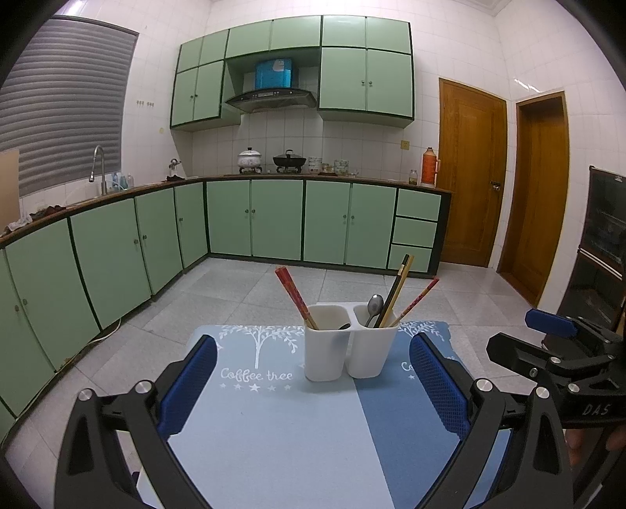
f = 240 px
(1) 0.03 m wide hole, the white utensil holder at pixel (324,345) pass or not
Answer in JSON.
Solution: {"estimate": false}
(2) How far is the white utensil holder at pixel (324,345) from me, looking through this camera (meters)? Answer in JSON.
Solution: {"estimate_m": 0.349}
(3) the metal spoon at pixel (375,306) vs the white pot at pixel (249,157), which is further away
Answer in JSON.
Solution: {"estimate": "white pot"}
